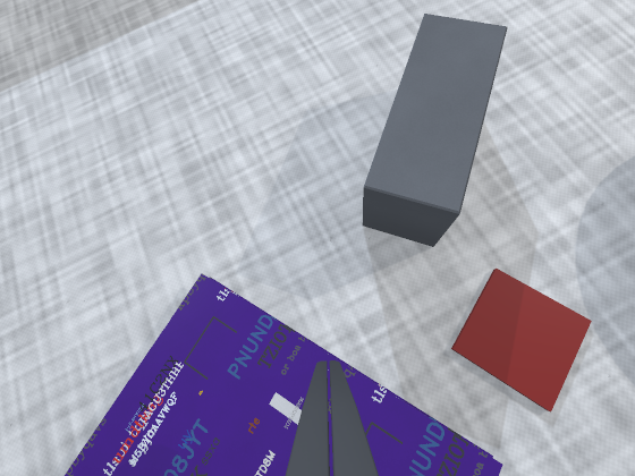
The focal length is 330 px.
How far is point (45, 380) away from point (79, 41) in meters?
0.263

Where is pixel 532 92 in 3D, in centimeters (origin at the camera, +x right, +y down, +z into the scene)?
(14.1, -9.6, 21.0)

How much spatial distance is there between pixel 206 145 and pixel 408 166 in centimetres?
14.8

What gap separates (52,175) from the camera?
238mm

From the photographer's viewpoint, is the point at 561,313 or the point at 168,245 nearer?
the point at 561,313

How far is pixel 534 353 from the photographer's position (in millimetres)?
164

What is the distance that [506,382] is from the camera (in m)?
0.162

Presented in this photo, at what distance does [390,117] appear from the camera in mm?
155

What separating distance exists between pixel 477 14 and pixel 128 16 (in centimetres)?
28.2

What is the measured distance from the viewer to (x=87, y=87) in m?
0.259

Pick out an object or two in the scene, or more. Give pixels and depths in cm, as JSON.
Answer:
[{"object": "tile", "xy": [522, 338], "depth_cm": 16.7}, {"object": "block", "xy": [433, 129], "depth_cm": 15.0}, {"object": "book", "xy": [246, 414], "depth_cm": 16.5}]

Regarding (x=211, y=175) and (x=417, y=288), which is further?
(x=211, y=175)

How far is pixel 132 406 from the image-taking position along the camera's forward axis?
0.173 metres

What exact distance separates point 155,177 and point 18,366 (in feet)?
0.449

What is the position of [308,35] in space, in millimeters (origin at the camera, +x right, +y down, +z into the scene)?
(-6, -155, 247)

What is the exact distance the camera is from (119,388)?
18.9 cm

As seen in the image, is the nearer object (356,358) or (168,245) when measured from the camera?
(356,358)

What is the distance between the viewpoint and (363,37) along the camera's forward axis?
240mm
